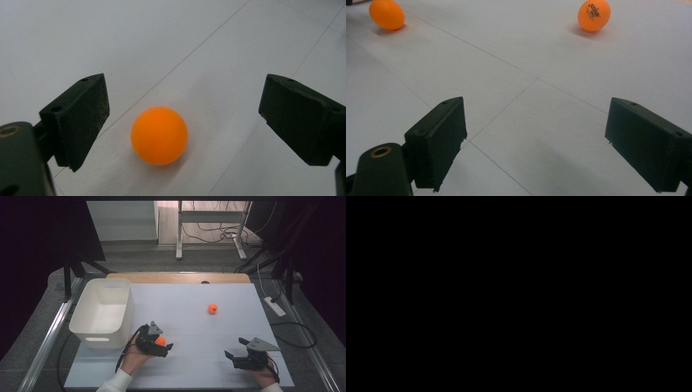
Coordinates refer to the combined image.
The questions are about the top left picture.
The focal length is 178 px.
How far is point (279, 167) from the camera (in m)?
0.14
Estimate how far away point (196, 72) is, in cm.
17.3
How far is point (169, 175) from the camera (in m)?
0.13
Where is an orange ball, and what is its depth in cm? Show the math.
Pixel: (159, 135)
Opposite edges: (159, 106), (159, 165)
Size in the image = 165 - 106 = 59 px
Physical size: about 3.8 cm
Depth = focal length * physical size / size in the image = 178 * 3.8 / 59 = 11.5 cm
